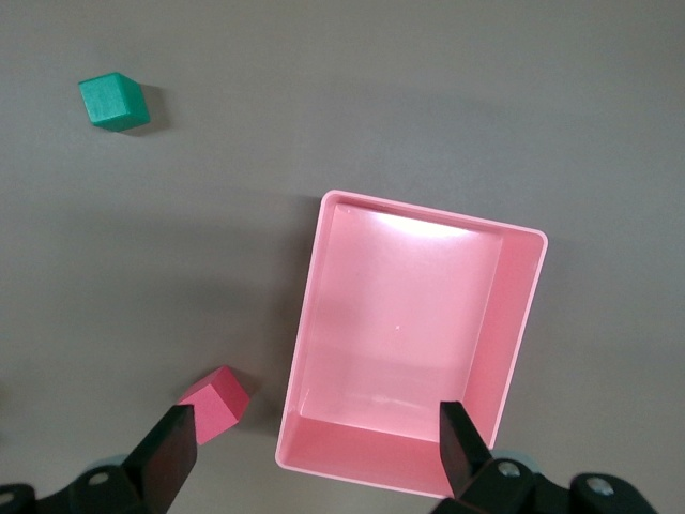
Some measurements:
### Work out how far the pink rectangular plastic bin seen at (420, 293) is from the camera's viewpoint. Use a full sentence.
Looking through the camera, the pink rectangular plastic bin is about 53.7 cm away.

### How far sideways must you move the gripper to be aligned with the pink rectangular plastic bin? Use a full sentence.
Compared with the fingertips, the pink rectangular plastic bin sits off to the side by 11.2 cm right.

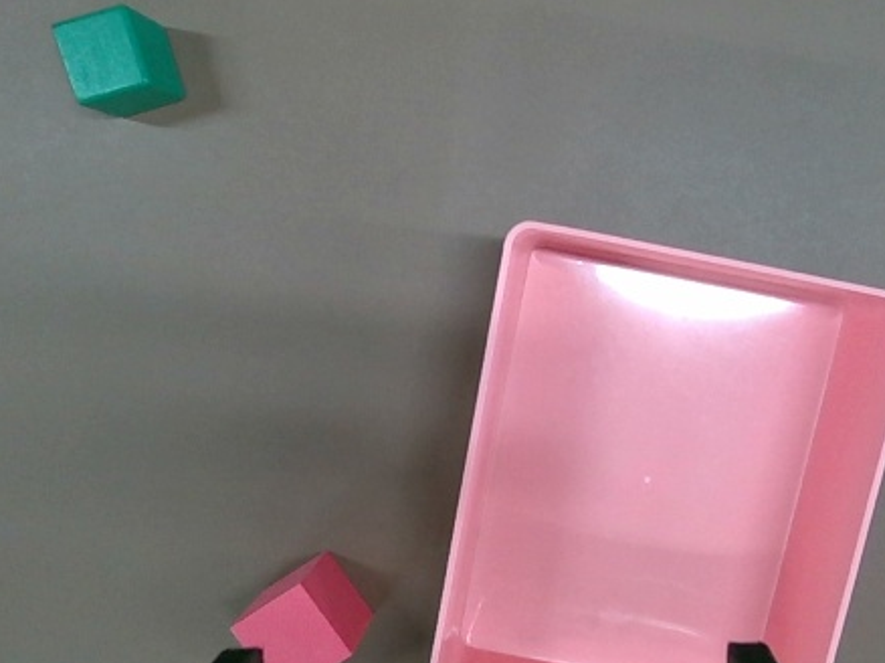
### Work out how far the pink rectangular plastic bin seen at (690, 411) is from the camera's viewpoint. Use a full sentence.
Looking through the camera, the pink rectangular plastic bin is about 54.4 cm away.

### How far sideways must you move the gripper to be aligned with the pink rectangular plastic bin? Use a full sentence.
Compared with the fingertips, the pink rectangular plastic bin sits off to the side by 11.3 cm right.

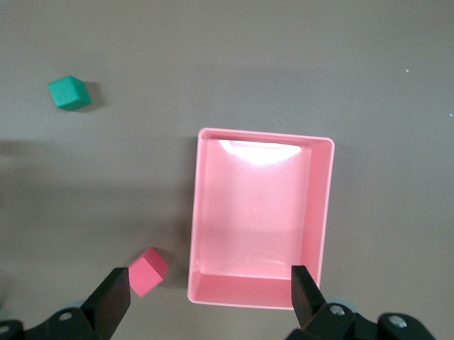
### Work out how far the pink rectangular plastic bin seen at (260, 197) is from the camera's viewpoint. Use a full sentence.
Looking through the camera, the pink rectangular plastic bin is about 58.5 cm away.

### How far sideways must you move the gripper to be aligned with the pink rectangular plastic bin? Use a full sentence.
Compared with the fingertips, the pink rectangular plastic bin sits off to the side by 8.3 cm right.

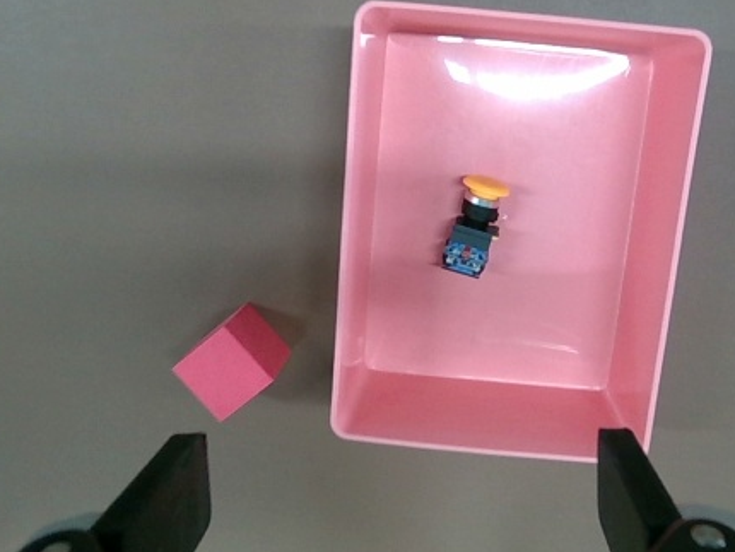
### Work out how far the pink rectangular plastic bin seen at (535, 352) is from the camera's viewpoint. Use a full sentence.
Looking through the camera, the pink rectangular plastic bin is about 58.3 cm away.

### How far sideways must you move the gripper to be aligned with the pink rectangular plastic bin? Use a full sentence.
Compared with the fingertips, the pink rectangular plastic bin sits off to the side by 9.3 cm right.

